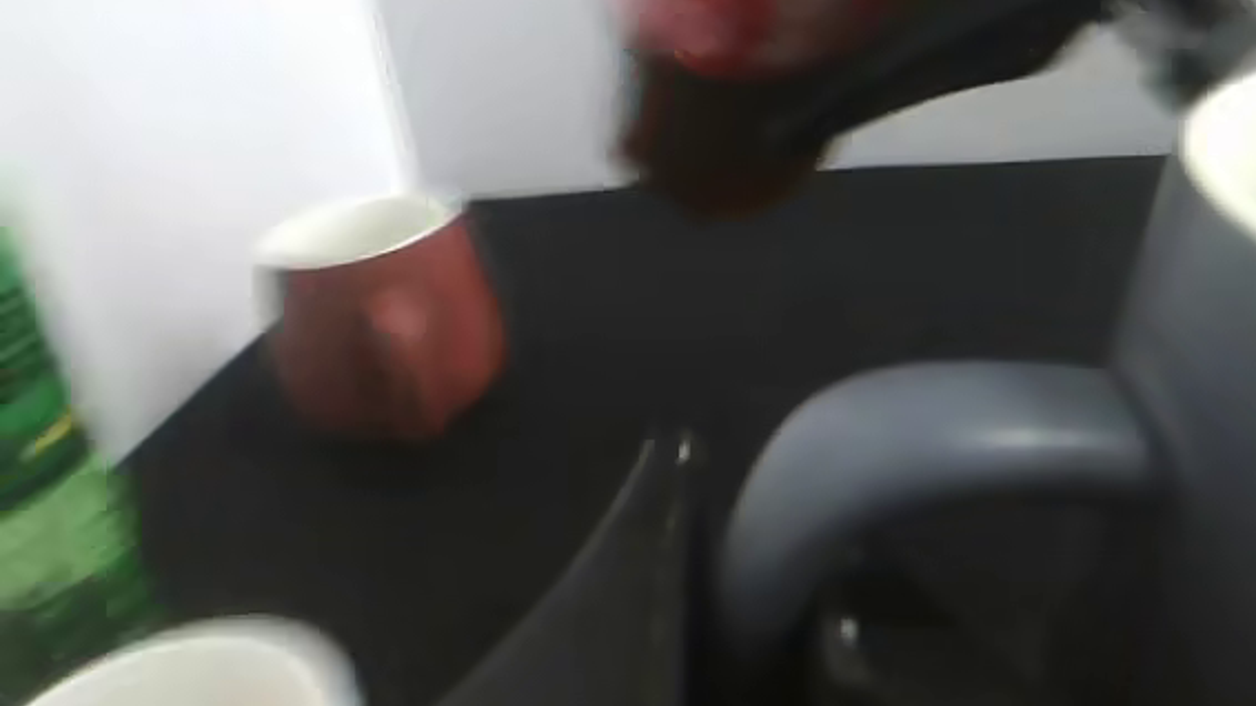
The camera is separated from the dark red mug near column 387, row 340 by 40.8 centimeters.
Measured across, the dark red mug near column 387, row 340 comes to 8.9 centimeters.
